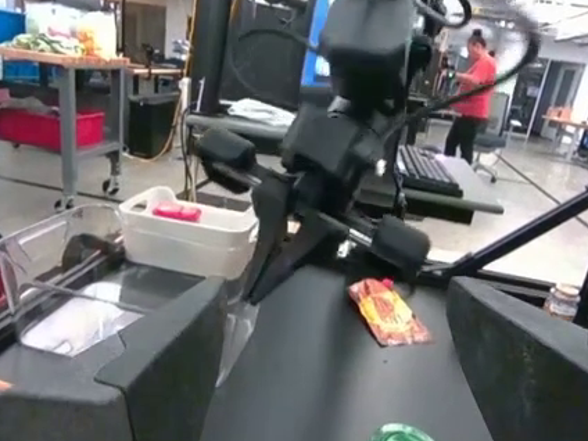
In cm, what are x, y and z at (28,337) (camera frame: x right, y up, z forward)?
(-28.3, -12.5, 47.9)

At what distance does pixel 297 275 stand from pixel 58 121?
2919 millimetres

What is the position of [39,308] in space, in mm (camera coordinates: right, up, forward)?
(-284, -98, 502)

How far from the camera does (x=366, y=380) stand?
1.608 feet

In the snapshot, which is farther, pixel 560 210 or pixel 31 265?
pixel 560 210

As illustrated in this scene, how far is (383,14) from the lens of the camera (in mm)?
289

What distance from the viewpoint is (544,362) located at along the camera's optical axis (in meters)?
0.071

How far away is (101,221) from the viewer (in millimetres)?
640

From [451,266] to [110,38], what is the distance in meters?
3.179

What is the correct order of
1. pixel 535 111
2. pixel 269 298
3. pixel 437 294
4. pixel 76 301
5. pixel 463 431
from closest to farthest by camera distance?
pixel 463 431 < pixel 76 301 < pixel 269 298 < pixel 437 294 < pixel 535 111

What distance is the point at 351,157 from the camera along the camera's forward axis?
28.5cm

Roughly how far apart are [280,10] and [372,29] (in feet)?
3.537

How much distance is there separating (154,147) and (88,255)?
4204 mm

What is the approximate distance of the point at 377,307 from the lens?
61.6cm

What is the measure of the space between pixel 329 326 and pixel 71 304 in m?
0.319

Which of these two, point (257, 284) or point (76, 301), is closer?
point (257, 284)

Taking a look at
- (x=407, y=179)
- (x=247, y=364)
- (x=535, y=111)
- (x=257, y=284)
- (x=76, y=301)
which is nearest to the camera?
(x=257, y=284)

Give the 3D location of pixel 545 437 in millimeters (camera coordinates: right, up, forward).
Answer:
(40, -35, 71)

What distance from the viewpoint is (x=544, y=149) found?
5046 mm

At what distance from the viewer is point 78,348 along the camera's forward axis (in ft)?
1.560

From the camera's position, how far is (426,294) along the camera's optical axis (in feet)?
2.288

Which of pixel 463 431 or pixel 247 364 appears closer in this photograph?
pixel 463 431

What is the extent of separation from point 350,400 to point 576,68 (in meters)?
5.587
